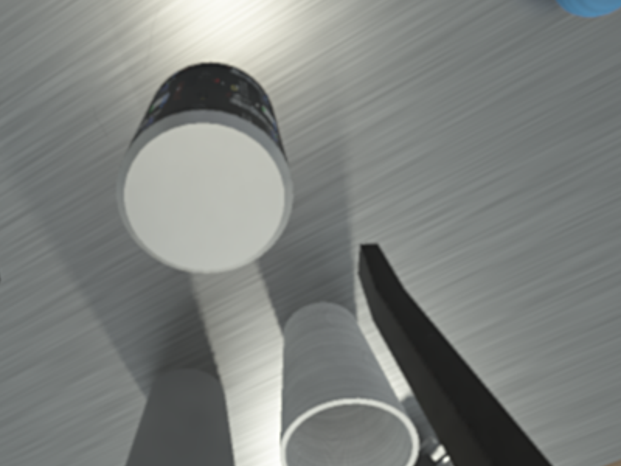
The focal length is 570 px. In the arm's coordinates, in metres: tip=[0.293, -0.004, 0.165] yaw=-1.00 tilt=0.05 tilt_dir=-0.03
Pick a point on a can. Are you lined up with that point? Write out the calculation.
Can: pixel (207, 171)
Where the gripper would land: (193, 156)
Offset right in the image: about 0.006 m
Offset up in the image: about -0.006 m
Image right, in the arm's axes = (cos(yaw), sin(yaw)) = (cos(-1.00), sin(-1.00)) = (0.540, -0.841)
Image up, in the arm's axes = (-sin(yaw), cos(yaw)) = (0.841, 0.540)
Move = offset right * image right + offset up * image up = 0.006 * (0.540, -0.841) + (-0.006) * (0.841, 0.540) = (-0.002, -0.008) m
Target = tip + move = (0.293, -0.004) + (-0.002, -0.008) = (0.291, -0.012) m
Length of the move = sqrt((-0.002)^2 + (-0.008)^2) = 0.008 m
Lined up (within 0.02 m)? 0.008 < 0.02, so yes
